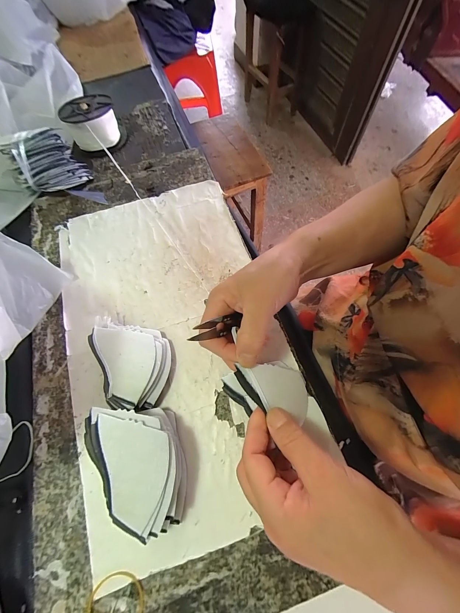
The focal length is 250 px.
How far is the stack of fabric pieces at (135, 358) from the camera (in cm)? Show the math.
Endpoints: (128, 325), (128, 410)
Actual size ≈ 9.6 cm
Size in the image = 410 - 325 = 85 px
Depth = focal length · actual size / size in the image = 250 · 9.6 / 85 = 28.2 cm
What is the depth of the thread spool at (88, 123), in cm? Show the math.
Endpoints: (76, 97), (102, 153)
Actual size ≈ 11.1 cm
Size in the image = √((102 - 76)² + (153 - 97)²) = 62 px
Depth = focal length · actual size / size in the image = 250 · 11.1 / 62 = 44.8 cm
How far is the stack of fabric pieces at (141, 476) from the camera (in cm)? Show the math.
Endpoints: (113, 410), (145, 544)
Actual size ≈ 12.8 cm
Size in the image = √((145 - 113)² + (544 - 410)²) = 138 px
Depth = focal length · actual size / size in the image = 250 · 12.8 / 138 = 23.2 cm
